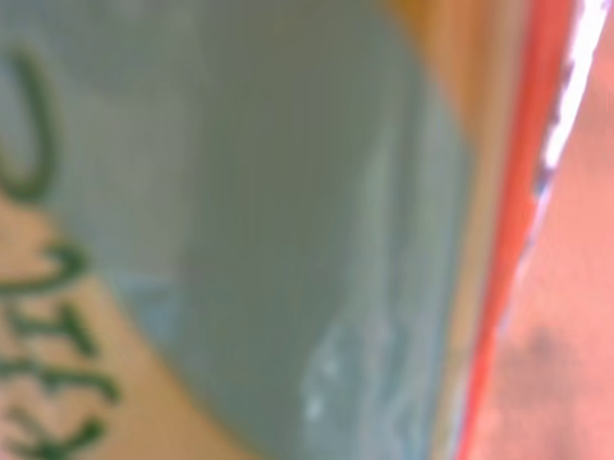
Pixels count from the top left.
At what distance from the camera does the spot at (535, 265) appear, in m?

About 0.573 metres

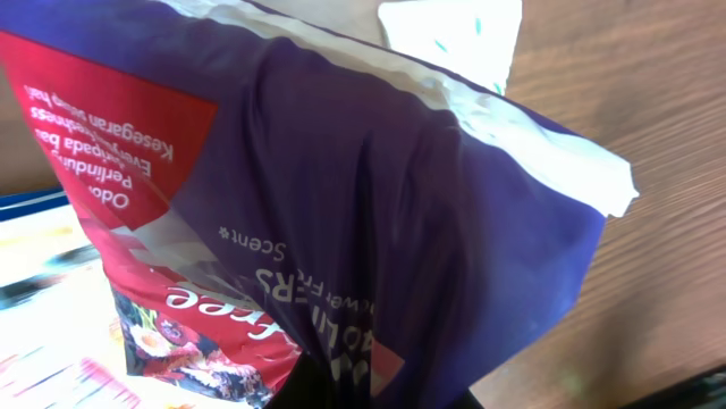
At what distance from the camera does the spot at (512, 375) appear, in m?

About 0.323 metres

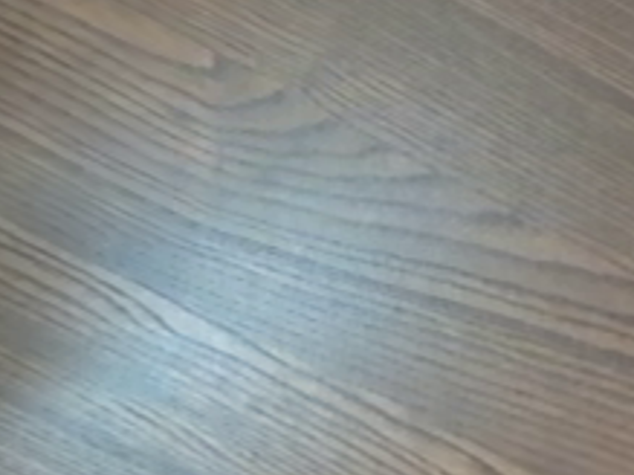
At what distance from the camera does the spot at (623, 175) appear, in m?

About 0.547 metres

